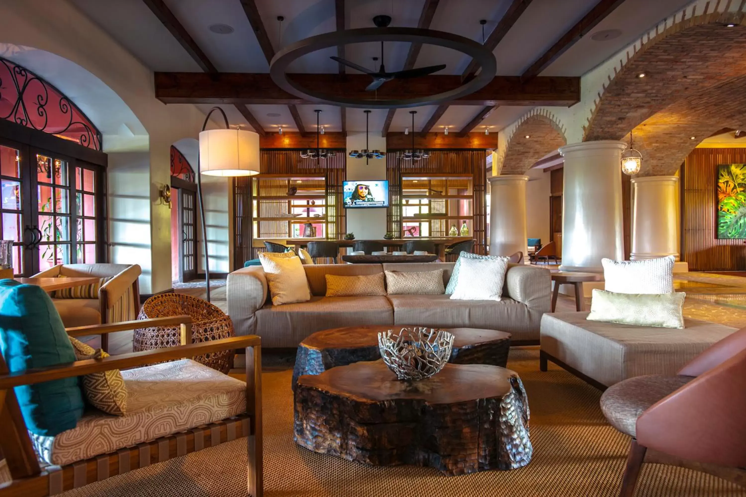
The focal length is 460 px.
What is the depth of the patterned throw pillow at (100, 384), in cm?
144.2
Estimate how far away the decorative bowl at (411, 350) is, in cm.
201.2
